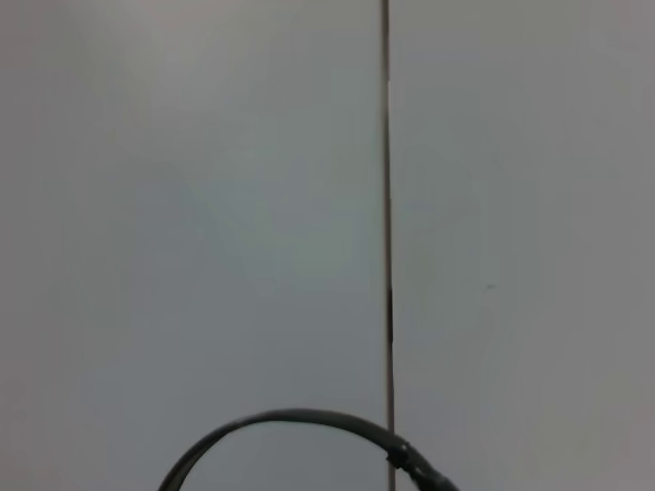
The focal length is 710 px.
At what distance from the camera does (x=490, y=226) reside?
0.529 meters

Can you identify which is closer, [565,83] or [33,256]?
[565,83]

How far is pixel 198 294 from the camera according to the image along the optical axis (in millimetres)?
590

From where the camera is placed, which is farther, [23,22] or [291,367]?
[23,22]

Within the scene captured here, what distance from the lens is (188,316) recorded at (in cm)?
59.0

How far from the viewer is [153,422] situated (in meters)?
0.589

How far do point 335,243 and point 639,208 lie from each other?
225mm

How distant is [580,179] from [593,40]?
10.3cm

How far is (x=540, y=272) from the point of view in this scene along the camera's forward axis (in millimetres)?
518

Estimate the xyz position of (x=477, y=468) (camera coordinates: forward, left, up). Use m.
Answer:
(0.516, -0.109, -0.161)

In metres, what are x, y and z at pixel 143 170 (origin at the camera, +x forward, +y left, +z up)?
(0.609, 0.157, 0.065)

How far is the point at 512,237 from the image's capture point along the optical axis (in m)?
0.524

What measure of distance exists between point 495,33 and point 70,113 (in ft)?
1.204

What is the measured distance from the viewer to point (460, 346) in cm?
52.9

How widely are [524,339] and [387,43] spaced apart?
25.1 cm

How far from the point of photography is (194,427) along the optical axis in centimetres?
58.1

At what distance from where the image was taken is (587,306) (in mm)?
508

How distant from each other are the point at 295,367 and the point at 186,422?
0.335ft

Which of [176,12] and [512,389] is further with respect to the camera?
[176,12]

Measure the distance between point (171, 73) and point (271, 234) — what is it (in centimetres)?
16.7

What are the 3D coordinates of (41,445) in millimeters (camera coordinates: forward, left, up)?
(612, 242, -170)
